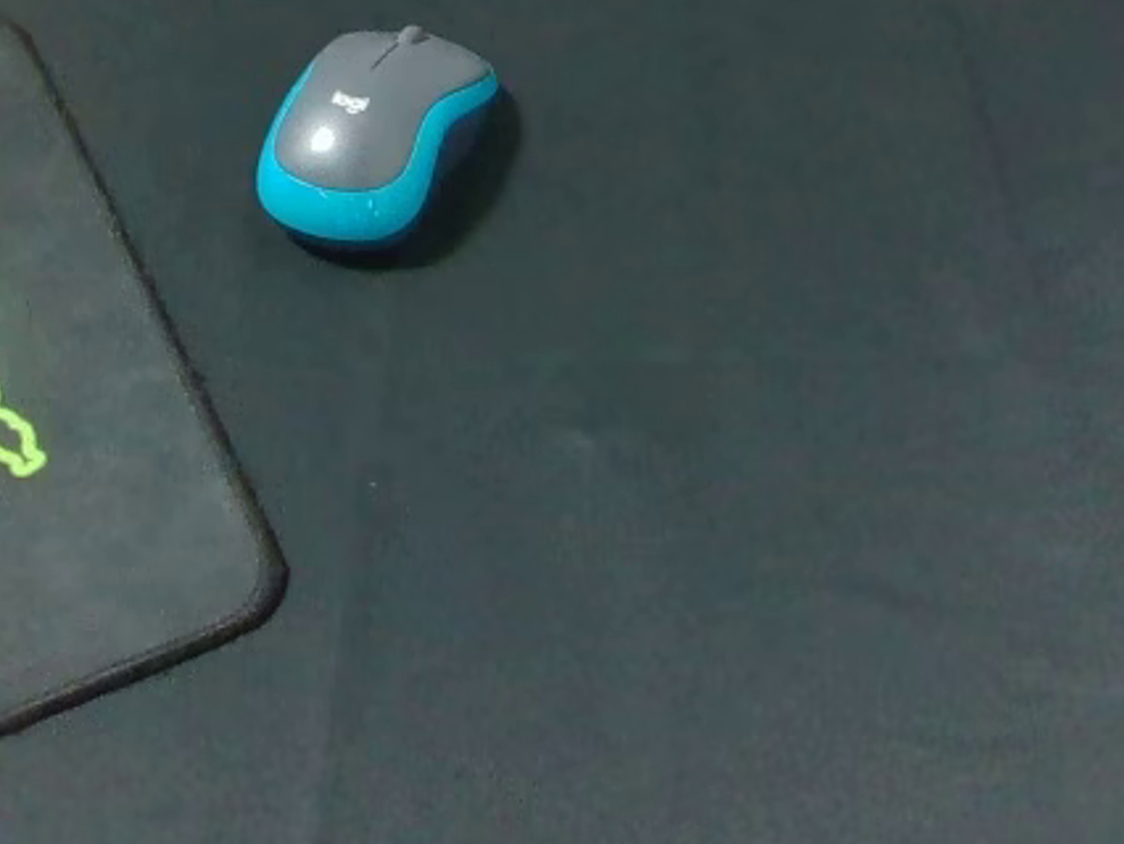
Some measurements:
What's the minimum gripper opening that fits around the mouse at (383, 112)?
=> 5.7 centimetres
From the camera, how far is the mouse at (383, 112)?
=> Estimated at 48.9 centimetres.
